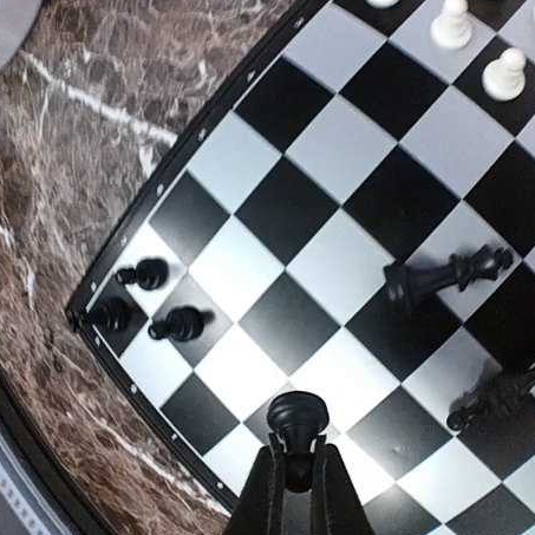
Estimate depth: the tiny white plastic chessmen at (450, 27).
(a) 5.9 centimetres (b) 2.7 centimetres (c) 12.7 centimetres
(c)
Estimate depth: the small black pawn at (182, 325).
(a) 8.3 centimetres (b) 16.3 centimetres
(b)
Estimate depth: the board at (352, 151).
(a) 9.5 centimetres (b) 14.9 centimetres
(b)
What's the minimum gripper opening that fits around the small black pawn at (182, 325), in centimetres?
1.4 centimetres
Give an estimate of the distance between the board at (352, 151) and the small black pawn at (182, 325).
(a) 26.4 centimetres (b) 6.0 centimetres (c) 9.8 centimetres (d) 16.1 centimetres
(c)
